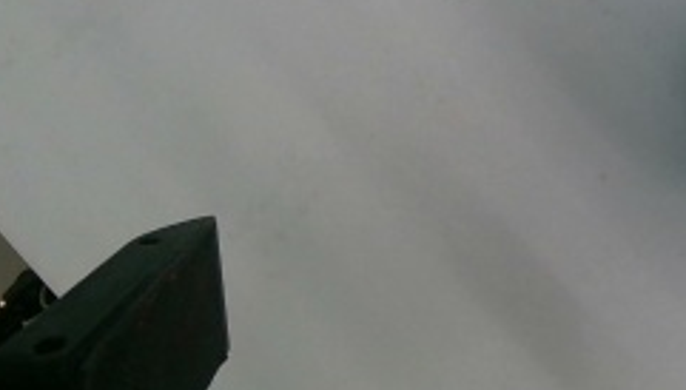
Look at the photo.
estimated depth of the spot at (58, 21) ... 22.4 centimeters.
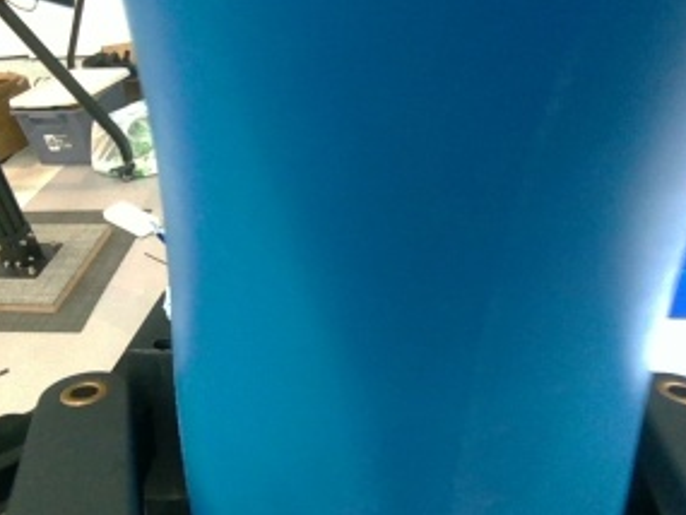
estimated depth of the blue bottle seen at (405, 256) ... 4.6 centimeters.
